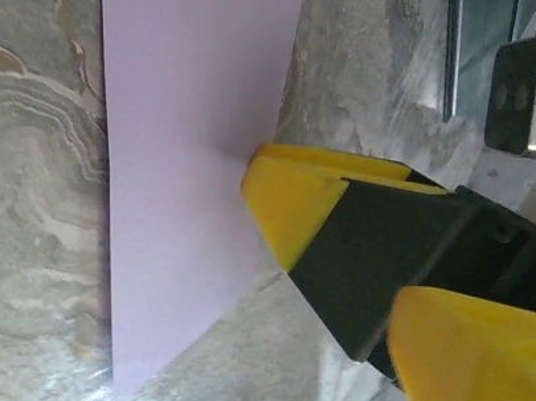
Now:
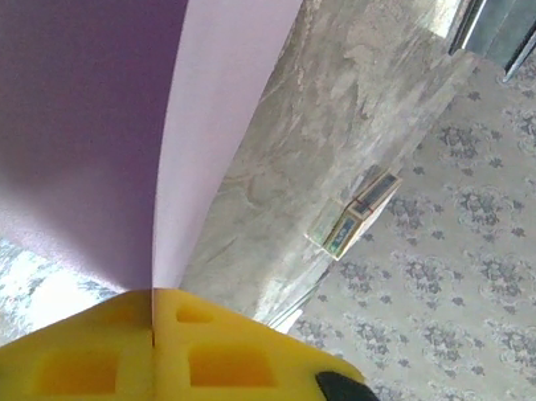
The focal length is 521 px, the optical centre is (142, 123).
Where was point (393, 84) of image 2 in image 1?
[395, 142]
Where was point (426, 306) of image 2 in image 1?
hidden
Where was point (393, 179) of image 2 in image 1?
hidden
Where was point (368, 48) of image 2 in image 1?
[358, 101]
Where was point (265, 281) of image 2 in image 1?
[320, 348]
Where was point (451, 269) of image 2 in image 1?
hidden
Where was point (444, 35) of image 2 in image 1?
[432, 105]
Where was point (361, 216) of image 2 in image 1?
hidden
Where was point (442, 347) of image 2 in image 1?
out of view
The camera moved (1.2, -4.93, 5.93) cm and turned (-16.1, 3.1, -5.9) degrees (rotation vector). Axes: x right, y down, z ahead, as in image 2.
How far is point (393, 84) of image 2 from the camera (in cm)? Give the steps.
Same point in image 1: (395, 142)
Lens distortion: small
With the camera's turn undone = (395, 142) rotated by (16.1, -3.1, 5.9) degrees = (370, 20)
Shift in y = 20 - 84 = -64 px
Pixels from centre = 20 - 123 = -103 px
Depth = (focal length · move down - pixels from centre · move ahead) / shift = (521 · (-4.93) - (-103) · 5.93) / (-64) = (-2568.53 - (-610.79)) / (-64) = -1957.74 / (-64) = 30.6 cm
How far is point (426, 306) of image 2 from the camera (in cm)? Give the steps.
Same point in image 1: hidden, so can't triangulate
Depth by eye ≈ 65.7 cm
